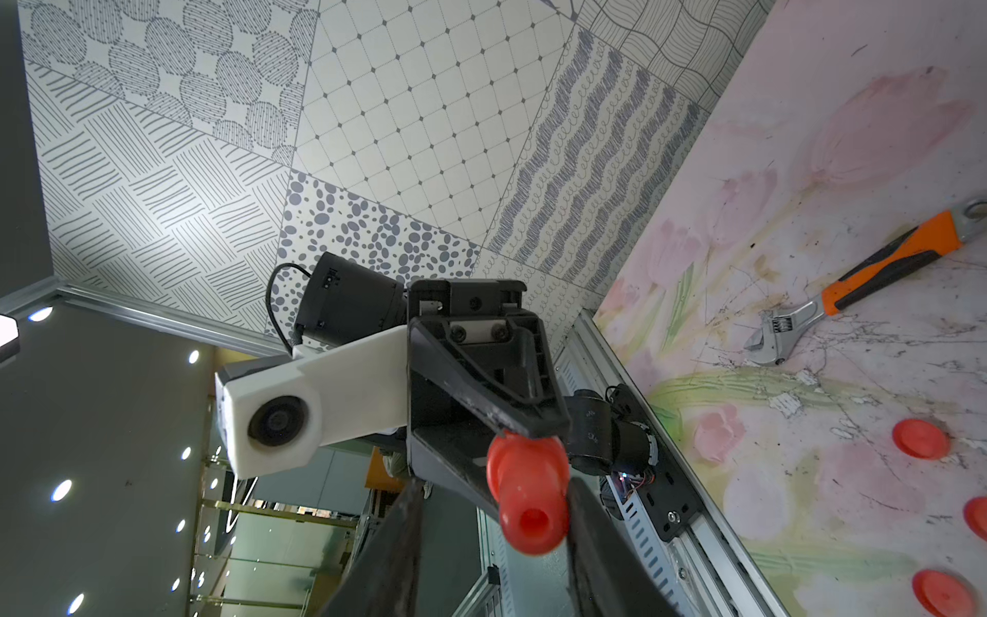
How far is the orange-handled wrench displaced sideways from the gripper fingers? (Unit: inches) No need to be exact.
13 right

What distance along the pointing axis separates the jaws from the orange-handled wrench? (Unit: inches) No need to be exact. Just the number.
9

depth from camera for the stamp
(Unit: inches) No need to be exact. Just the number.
4

